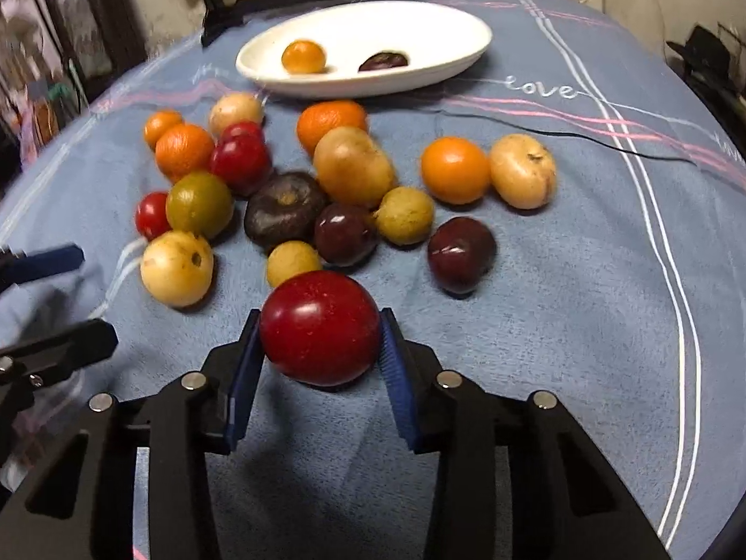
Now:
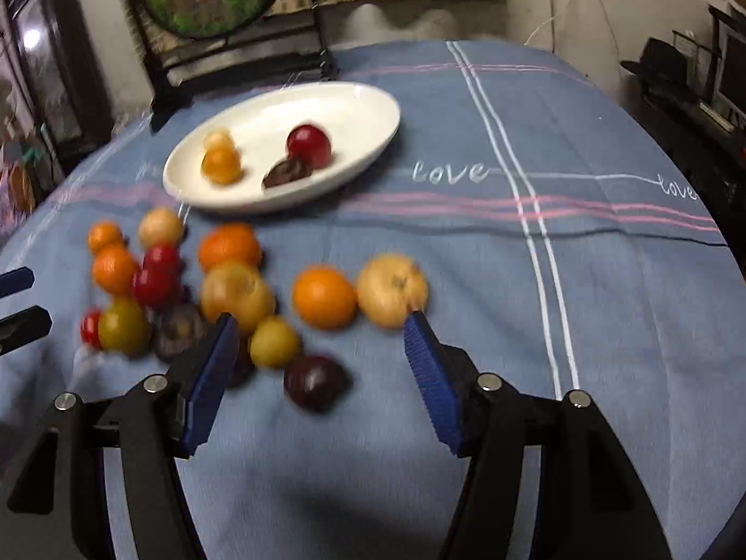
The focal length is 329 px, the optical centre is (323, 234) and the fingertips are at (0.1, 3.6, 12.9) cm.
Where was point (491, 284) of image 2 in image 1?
[600, 183]
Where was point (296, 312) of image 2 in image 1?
[424, 183]
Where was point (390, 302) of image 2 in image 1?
[530, 174]
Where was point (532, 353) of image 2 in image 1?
[646, 252]
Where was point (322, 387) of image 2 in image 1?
[477, 256]
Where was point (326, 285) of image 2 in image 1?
[464, 152]
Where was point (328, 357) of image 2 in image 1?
[478, 221]
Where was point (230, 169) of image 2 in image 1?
[316, 61]
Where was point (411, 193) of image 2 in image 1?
[508, 99]
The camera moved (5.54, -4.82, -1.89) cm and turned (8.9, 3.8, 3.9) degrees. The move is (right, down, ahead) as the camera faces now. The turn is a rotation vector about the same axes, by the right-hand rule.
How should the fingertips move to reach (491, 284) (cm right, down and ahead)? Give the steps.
In image 1: (600, 183)
Lens distortion: too large to triangulate
Depth by eye ≈ 17.8 cm
Right of the camera ≈ 10.0 cm
Down from the camera ≈ 3.0 cm
From the fingertips = (right, down, depth) - fingertips = (10.0, 3.0, 17.8) - (0.1, 3.6, 12.9) = (9.9, -0.6, 4.9) cm
Would closing now pinch that exact spot? no
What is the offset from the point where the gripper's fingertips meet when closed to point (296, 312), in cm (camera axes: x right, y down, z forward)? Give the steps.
In image 1: (424, 183)
Lens distortion: small
With the camera's turn undone = (424, 183) rotated by (-8.9, -3.8, -3.9) degrees = (398, 229)
Disparity in x = 398 - 296 = 102 px
Pixels from centre = 398 - 323 = 75 px
Depth = (focal length · move right - pixels from centre · move ahead) / disparity = (329 · 5.54 - 75 · (-1.89)) / 102 = (1822.66 - (-141.75)) / 102 = 1964.41 / 102 = 19.3 cm
Right of the camera = (x - centre x) · depth / focal length = (296 - 323) · 19.3 / 329 = -1.6 cm
Down from the camera = (y - centre y) · depth / focal length = (312 - 234) · 19.3 / 329 = 4.6 cm
From the fingertips = (right, down, depth) - fingertips = (-1.6, 4.6, 19.3) - (0.1, 3.6, 12.9) = (-1.7, 1.0, 6.4) cm
Would closing now pinch that exact spot? no
